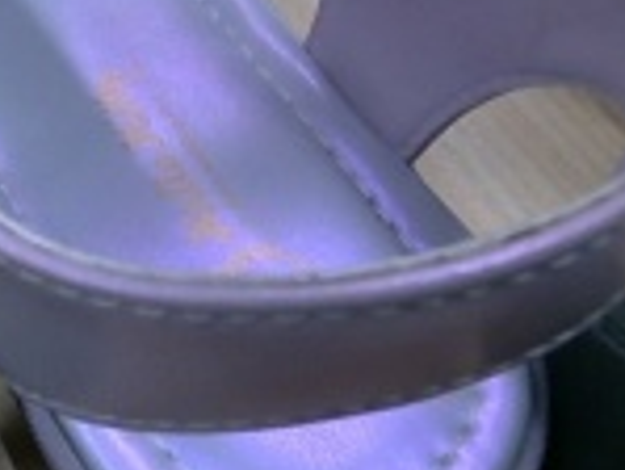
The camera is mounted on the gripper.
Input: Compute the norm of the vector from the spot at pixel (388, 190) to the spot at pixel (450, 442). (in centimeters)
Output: 2.6 centimeters
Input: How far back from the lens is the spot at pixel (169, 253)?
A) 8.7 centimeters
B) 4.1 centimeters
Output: A)
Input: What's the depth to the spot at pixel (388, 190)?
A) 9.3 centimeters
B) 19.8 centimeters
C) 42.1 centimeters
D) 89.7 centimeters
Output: A)
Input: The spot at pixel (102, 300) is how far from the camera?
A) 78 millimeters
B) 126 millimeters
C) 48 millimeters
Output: C)
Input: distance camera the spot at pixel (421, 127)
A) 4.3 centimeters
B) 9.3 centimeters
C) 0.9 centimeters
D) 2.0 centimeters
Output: B)
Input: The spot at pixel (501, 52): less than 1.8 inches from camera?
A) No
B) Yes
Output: A)
